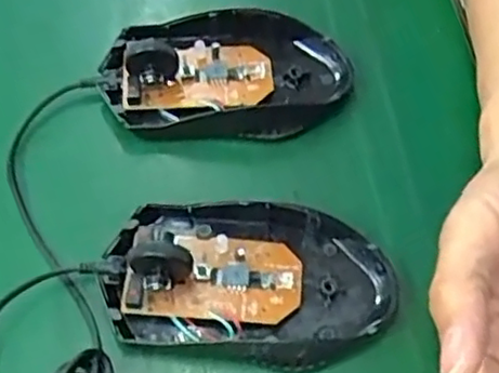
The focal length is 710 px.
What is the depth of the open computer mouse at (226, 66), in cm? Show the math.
Endpoints: (96, 79), (353, 77)
Actual span ≈ 12.0 cm
Apparent span = √((353 − 96)² + (79 − 77)²) = 257 px
Depth = focal length × actual span ÷ apparent span = 710 × 12.0 ÷ 257 = 33.2 cm
